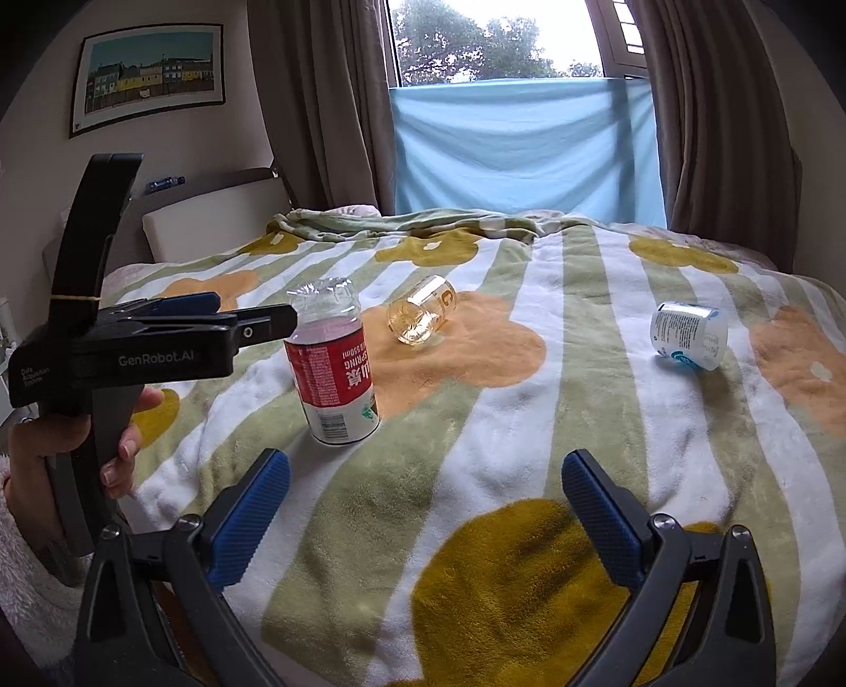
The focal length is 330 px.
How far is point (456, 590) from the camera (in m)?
0.13
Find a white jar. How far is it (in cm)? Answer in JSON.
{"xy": [687, 336], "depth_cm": 21.3}
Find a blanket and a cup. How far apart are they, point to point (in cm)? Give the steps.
Blanket: pixel (529, 422), depth: about 21.6 cm
Cup: pixel (420, 317), depth: about 34.7 cm
Offset across the image: about 11.8 cm
Depth offset = 34.7 - 21.6 = 13.1 cm
Distance = sqrt(offset across the image^2 + depth offset^2) = sqrt(11.8^2 + 13.1^2) = 17.6 cm
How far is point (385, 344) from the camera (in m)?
0.35
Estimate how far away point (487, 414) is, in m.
0.23
